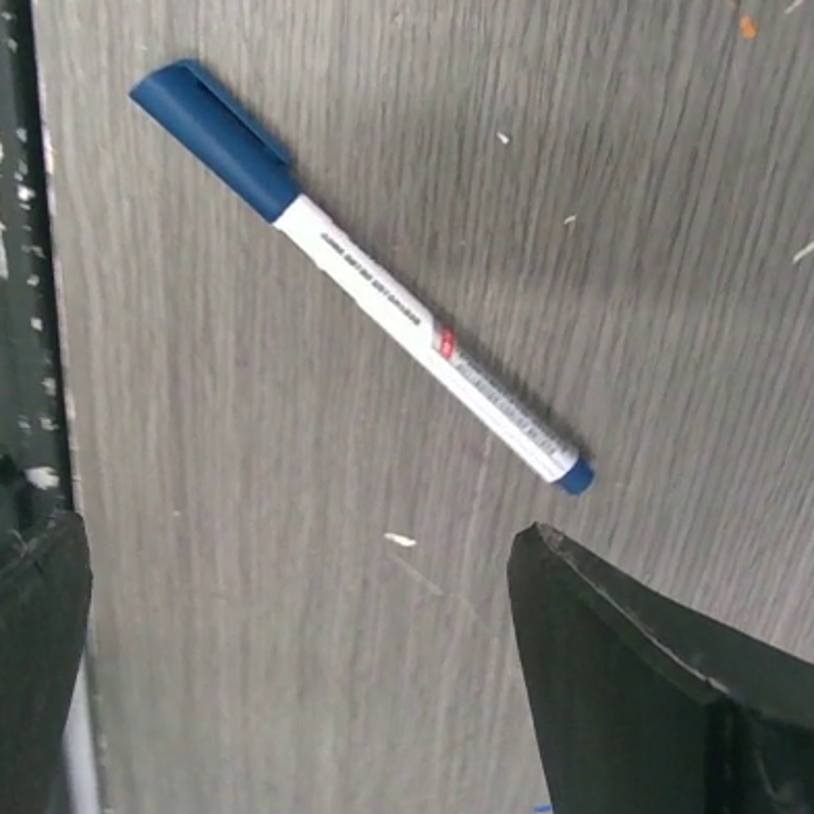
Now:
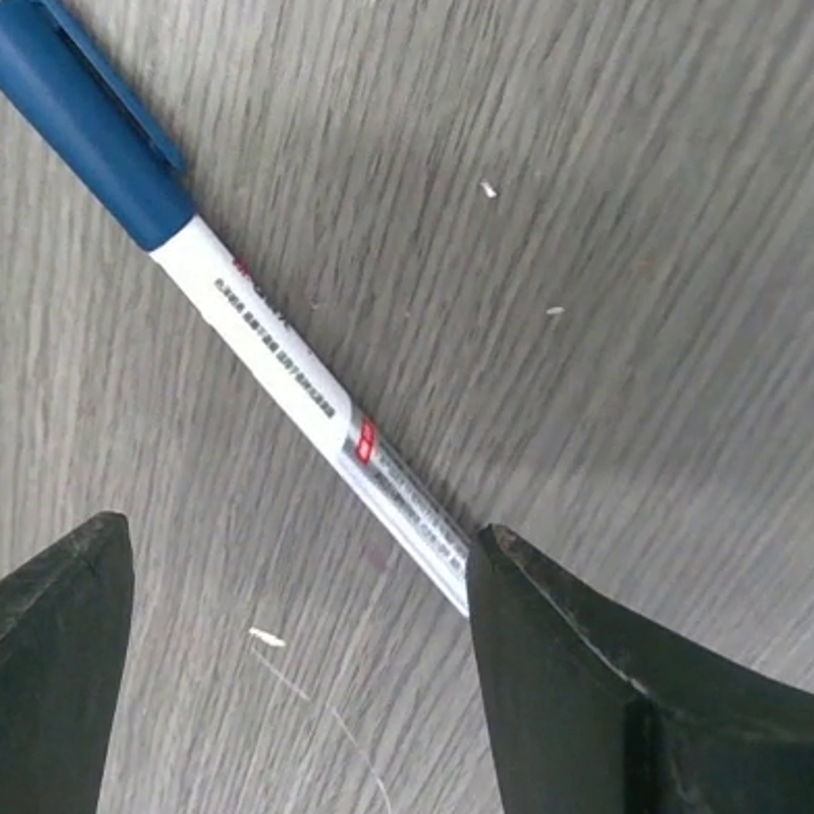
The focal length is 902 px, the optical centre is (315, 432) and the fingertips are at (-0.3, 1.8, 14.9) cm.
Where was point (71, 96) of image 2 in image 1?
[211, 123]
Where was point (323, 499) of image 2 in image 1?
[426, 405]
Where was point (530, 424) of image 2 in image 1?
[571, 314]
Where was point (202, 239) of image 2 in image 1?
[309, 208]
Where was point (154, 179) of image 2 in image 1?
[271, 170]
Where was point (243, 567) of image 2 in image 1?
[373, 478]
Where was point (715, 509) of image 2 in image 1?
[733, 362]
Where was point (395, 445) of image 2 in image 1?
[472, 349]
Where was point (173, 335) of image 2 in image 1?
[297, 290]
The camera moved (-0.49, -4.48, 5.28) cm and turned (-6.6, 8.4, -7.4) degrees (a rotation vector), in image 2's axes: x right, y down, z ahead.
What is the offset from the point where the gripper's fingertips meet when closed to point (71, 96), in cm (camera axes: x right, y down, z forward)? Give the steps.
In image 1: (211, 123)
Lens distortion: small
With the camera's turn undone = (211, 123) rotated by (6.6, -8.4, 7.4) degrees = (117, -29)
Parallax in y = -29 - 96 = -125 px
Pixels from centre = -29 - 432 = -461 px
Depth = (focal length * move down - pixels from centre * move ahead) / parallax = (902 * (-4.48) - (-461) * 5.28) / (-125) = (-4040.96 - (-2434.08)) / (-125) = -1606.88 / (-125) = 12.9 cm
Right of the camera = (x - centre x) * depth / focal length = (71 - 315) * 12.9 / 902 = -3.5 cm
Down from the camera = (y - centre y) * depth / focal length = (96 - 432) * 12.9 / 902 = -4.8 cm
Offset = (right, down, depth) - fingertips = (-3.5, -4.8, 12.9) - (-0.3, 1.8, 14.9) = (-3.2, -6.6, -2.0) cm
Would closing now pinch that exact spot? no
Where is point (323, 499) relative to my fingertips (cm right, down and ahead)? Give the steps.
In image 1: (426, 405)
Lens distortion: small
With the camera's turn undone = (426, 405) rotated by (6.6, -8.4, 7.4) degrees = (303, 307)
Parallax in y = 307 - 499 = -192 px
Pixels from centre = 307 - 432 = -125 px
Depth = (focal length * move down - pixels from centre * move ahead) / parallax = (902 * (-4.48) - (-125) * 5.28) / (-192) = (-4040.96 - (-660)) / (-192) = -3380.96 / (-192) = 17.6 cm
Right of the camera = (x - centre x) * depth / focal length = (323 - 315) * 17.6 / 902 = 0.2 cm
Down from the camera = (y - centre y) * depth / focal length = (499 - 432) * 17.6 / 902 = 1.3 cm
Offset = (right, down, depth) - fingertips = (0.2, 1.3, 17.6) - (-0.3, 1.8, 14.9) = (0.5, -0.5, 2.7) cm
Would closing now pinch that exact spot? no
